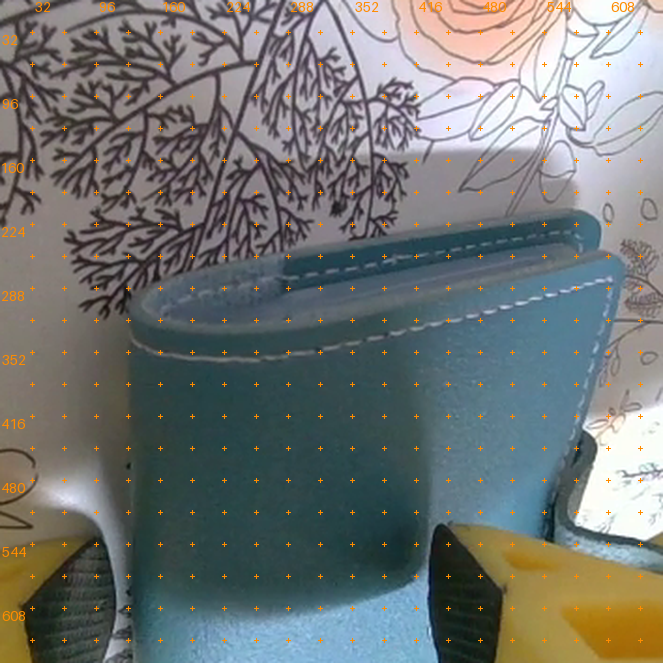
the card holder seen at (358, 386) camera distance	8cm.
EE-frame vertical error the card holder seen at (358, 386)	3cm up.
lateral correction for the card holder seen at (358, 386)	Right.
